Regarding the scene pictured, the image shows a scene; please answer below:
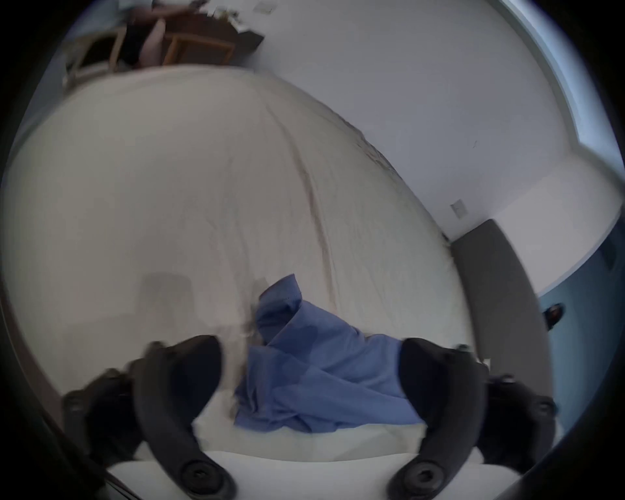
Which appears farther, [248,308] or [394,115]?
[394,115]

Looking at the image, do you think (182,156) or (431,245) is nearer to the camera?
(182,156)

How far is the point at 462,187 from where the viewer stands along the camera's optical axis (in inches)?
42.54

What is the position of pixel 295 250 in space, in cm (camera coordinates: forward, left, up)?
(23.4, 2.2, 0.0)

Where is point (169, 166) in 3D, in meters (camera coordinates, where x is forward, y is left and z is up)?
(0.170, 0.178, 0.105)

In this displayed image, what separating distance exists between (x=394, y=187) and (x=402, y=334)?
0.759 meters

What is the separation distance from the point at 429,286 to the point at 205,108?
762 millimetres

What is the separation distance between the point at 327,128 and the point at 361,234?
1.827 feet

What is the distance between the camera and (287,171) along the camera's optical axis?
1.018 feet

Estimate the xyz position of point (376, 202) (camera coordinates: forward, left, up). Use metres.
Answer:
(0.525, -0.192, 0.145)

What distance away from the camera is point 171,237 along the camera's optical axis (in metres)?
0.144

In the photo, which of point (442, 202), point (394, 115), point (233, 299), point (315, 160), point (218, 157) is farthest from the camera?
point (442, 202)

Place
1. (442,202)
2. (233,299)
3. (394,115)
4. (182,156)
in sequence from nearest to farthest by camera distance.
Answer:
(233,299) < (182,156) < (394,115) < (442,202)

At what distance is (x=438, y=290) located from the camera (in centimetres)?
57.5

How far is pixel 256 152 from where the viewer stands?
0.286 m

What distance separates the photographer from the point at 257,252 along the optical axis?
0.199 meters

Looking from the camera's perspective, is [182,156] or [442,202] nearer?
[182,156]

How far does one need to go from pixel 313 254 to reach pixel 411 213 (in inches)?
30.61

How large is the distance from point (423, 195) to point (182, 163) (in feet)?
4.942

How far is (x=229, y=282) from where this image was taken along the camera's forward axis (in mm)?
164

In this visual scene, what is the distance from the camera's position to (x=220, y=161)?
0.742 feet

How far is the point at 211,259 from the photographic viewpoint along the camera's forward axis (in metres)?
0.162

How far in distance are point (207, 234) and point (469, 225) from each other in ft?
6.075
